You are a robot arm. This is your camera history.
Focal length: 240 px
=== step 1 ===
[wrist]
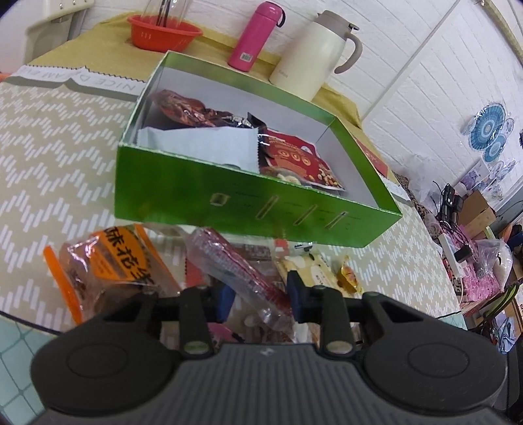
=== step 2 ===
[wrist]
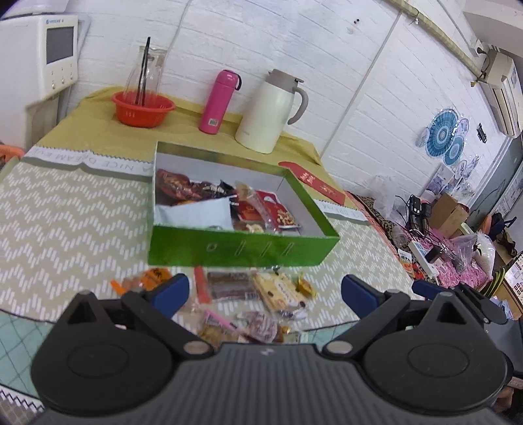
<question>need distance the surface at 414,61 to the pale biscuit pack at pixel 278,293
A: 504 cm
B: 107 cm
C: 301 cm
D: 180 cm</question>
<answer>B</answer>
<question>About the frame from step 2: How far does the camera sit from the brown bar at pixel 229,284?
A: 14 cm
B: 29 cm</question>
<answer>B</answer>
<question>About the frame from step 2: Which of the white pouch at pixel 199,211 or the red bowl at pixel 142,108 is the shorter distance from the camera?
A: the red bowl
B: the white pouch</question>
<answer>B</answer>
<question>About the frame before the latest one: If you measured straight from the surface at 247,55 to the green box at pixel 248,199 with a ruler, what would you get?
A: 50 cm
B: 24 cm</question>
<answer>A</answer>
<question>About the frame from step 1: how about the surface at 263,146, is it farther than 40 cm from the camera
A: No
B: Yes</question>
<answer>A</answer>
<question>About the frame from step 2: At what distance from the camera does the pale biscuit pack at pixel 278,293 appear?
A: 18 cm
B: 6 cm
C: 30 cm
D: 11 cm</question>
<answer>C</answer>
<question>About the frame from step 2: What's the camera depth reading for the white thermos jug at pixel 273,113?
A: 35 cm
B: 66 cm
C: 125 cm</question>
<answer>B</answer>
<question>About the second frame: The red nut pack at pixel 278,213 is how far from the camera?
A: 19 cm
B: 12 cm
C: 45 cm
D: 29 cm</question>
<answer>C</answer>
